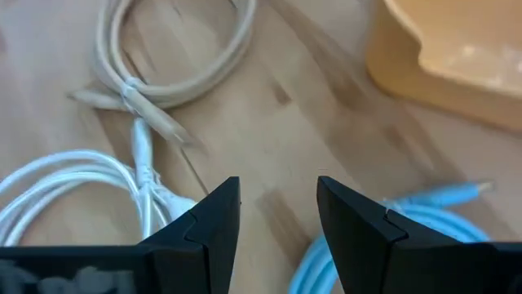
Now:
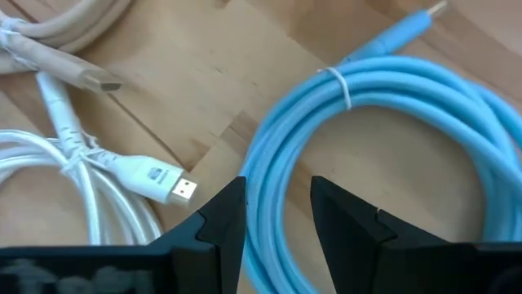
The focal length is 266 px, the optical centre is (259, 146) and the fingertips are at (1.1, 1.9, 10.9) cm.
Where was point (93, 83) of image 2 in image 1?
[177, 140]
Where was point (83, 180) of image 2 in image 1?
[146, 208]
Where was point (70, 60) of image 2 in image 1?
[166, 119]
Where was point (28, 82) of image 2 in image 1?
[124, 121]
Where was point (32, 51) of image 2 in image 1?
[142, 105]
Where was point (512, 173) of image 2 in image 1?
out of view
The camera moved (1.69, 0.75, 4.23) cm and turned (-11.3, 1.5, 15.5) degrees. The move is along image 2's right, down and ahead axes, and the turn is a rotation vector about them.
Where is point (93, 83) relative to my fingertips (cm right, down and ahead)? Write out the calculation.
Match in image 1: (177, 140)
Lens distortion: small
Without the rotation = (177, 140) rotated by (11.3, -1.5, -15.5) degrees = (162, 111)
Parallax in x = 162 - 93 = 69 px
Pixels from centre = 162 - 259 = -97 px
Depth = (focal length · move right - pixels from centre · move ahead) / parallax = (266 · 1.69 - (-97) · 4.23) / 69 = (449.54 - (-410.31)) / 69 = 859.85 / 69 = 12.5 cm
Right of the camera = (x - centre x) · depth / focal length = (93 - 259) · 12.5 / 266 = -7.8 cm
Down from the camera = (y - centre y) · depth / focal length = (83 - 146) · 12.5 / 266 = -3.0 cm
From the fingertips = (right, down, depth) - fingertips = (-7.8, -3.0, 12.5) - (1.1, 1.9, 10.9) = (-8.9, -4.9, 1.6) cm
Between the fingers? no
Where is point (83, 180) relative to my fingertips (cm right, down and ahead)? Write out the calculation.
Match in image 1: (146, 208)
Lens distortion: small
Without the rotation = (146, 208) rotated by (11.3, -1.5, -15.5) degrees = (155, 183)
Parallax in x = 155 - 83 = 72 px
Pixels from centre = 155 - 259 = -104 px
Depth = (focal length · move right - pixels from centre · move ahead) / parallax = (266 · 1.69 - (-104) · 4.23) / 72 = (449.54 - (-439.92)) / 72 = 889.46 / 72 = 12.4 cm
Right of the camera = (x - centre x) · depth / focal length = (83 - 259) · 12.4 / 266 = -8.2 cm
Down from the camera = (y - centre y) · depth / focal length = (180 - 146) · 12.4 / 266 = 1.6 cm
From the fingertips = (right, down, depth) - fingertips = (-8.2, 1.6, 12.4) - (1.1, 1.9, 10.9) = (-9.3, -0.3, 1.5) cm
Between the fingers? no
